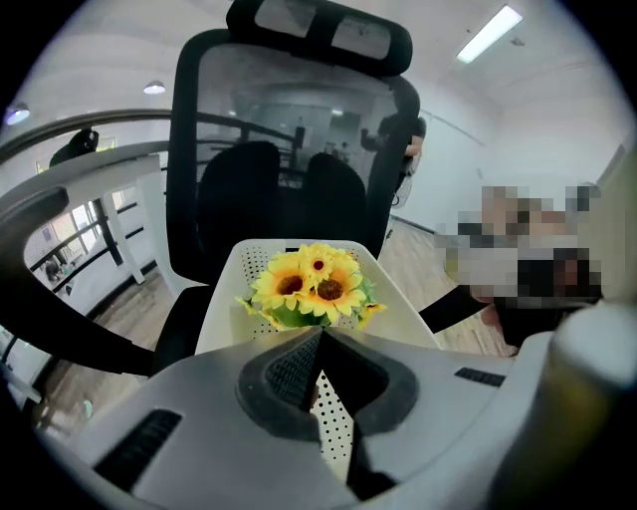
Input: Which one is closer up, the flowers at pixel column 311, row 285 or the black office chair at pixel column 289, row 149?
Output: flowers
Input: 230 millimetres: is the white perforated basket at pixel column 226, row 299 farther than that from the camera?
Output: Nope.
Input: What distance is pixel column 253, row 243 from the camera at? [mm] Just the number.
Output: 261
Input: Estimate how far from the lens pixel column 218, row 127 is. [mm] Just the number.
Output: 170
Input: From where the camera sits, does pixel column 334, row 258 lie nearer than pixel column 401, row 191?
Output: Yep.
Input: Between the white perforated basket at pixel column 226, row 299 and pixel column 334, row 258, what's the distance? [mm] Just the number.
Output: 156
